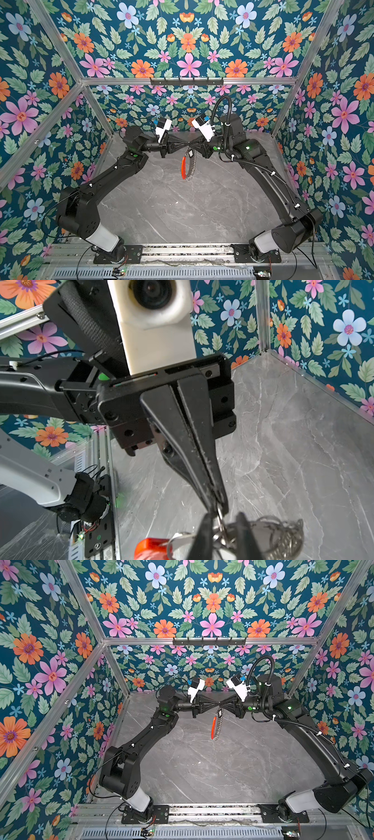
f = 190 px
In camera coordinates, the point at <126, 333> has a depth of 13.3 centimeters.
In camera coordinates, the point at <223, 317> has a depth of 69.1 centimeters.
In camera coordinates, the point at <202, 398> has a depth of 12.5 centimeters.
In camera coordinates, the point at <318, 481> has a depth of 39.9 centimeters.
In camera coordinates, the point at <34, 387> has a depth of 22.6 centimeters.
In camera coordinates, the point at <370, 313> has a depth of 35.2 centimeters.
